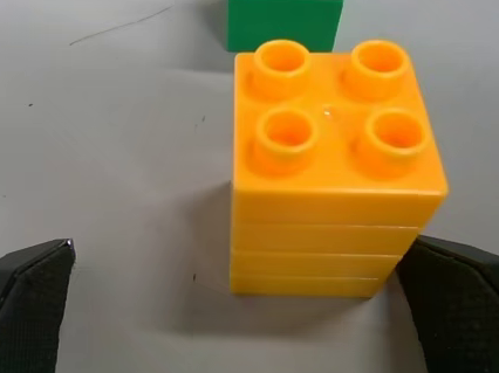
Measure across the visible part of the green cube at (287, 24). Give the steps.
Physical span: about 2.9 cm
Edge pixels: (228, 21), (336, 28)
Span in the image = sqrt((336 - 228)^2 + (28 - 21)^2) = 108 px
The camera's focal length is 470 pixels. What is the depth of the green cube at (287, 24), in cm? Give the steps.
Depth = focal length * physical span / span in the image = 470 * 2.9 / 108 = 12.6 cm
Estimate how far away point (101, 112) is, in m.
0.123
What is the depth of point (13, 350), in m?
0.068
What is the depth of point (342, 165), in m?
0.069
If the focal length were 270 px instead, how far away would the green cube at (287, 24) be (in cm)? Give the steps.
Depth = focal length * physical span / span in the image = 270 * 2.9 / 108 = 7.2 cm
